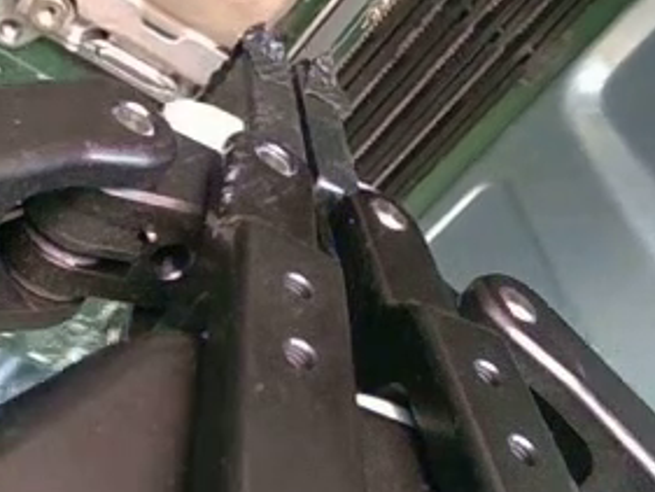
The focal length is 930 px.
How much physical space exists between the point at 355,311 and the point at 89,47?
125 millimetres

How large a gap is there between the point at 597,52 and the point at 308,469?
0.608 feet

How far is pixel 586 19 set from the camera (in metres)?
0.228

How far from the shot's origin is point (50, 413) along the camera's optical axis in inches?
2.79

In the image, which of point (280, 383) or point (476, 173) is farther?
point (476, 173)

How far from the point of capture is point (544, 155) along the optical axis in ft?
0.757

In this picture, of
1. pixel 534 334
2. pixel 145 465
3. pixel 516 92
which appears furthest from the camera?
pixel 516 92

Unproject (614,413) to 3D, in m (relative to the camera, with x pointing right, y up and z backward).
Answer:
(0.032, -0.019, -0.111)

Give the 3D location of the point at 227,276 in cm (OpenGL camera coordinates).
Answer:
(-1.0, -0.3, -9.1)

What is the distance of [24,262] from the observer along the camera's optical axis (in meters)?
0.104

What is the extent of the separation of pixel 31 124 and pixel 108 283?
22 millimetres

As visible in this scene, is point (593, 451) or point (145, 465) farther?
point (593, 451)

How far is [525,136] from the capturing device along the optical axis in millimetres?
239

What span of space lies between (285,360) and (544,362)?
4.4 cm

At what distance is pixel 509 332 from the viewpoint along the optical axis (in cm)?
11.7

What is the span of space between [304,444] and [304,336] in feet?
0.047

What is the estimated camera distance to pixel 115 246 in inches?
4.24

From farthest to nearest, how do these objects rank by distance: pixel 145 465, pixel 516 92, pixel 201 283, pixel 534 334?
1. pixel 516 92
2. pixel 534 334
3. pixel 201 283
4. pixel 145 465

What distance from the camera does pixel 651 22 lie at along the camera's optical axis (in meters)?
0.226

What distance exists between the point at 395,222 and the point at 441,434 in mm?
43

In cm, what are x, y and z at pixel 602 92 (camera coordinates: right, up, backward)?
(6.5, 3.7, -22.9)

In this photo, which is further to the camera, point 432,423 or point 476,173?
point 476,173

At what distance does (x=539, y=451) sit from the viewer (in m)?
0.089
